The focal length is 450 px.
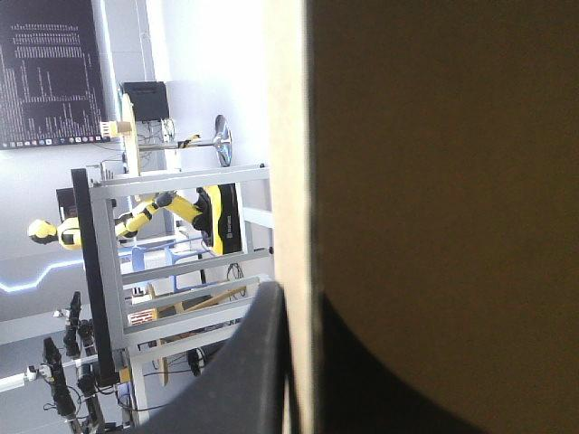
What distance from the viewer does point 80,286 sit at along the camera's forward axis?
4410mm

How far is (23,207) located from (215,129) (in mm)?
2303

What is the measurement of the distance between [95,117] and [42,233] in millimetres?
2120

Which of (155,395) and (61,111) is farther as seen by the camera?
(61,111)

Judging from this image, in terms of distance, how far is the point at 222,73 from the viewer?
2970 millimetres

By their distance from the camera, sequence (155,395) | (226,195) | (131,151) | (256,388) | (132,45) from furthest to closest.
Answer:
(132,45), (131,151), (226,195), (155,395), (256,388)

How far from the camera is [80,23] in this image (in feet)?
14.530

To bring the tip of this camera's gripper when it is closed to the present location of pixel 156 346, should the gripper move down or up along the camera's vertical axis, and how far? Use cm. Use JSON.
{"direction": "down", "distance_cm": 54.6}

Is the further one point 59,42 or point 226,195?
point 59,42

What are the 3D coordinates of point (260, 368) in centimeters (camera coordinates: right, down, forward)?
(-0.4, 3.0, 7.6)

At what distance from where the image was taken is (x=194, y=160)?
3816mm

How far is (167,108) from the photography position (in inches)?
177.07

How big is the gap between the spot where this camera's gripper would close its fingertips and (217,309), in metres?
1.647

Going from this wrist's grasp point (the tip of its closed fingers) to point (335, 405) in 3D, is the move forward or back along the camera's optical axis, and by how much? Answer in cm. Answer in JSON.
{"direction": "back", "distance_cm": 5.6}

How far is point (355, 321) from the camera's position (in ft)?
0.490

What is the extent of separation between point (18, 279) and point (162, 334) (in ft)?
11.015

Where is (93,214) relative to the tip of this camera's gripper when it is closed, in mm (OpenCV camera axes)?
(-676, 40, 1461)

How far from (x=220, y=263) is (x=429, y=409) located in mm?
2498

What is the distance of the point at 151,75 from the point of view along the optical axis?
15.219 ft

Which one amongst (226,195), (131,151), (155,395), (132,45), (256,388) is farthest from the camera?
(132,45)

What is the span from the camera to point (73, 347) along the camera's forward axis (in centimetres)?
179.0

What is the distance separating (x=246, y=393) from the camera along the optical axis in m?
0.069

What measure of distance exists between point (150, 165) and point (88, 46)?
1343mm

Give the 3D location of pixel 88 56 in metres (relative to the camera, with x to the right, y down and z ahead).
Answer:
(-1.956, -1.369, 4.471)

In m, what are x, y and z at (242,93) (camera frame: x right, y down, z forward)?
(-0.264, -0.610, 2.698)

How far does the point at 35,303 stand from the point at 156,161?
5.763ft

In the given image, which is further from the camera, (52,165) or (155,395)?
(52,165)
